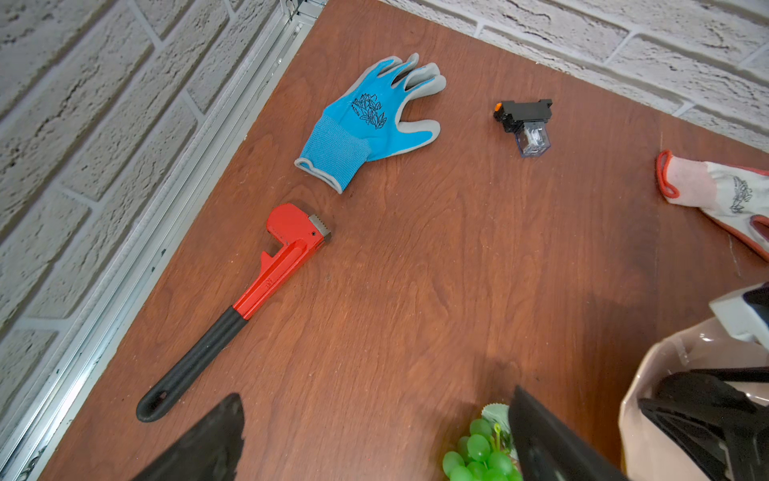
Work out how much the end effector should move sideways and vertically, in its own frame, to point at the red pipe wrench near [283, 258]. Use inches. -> 3.8 left; 1.8 down
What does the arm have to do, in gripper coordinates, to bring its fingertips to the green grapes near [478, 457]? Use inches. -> 3.3 right; 6.4 down; 2.5 forward
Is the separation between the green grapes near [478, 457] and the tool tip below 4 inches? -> No
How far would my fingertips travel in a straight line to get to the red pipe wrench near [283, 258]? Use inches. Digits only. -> 8.2
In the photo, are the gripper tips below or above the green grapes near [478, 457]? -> Above
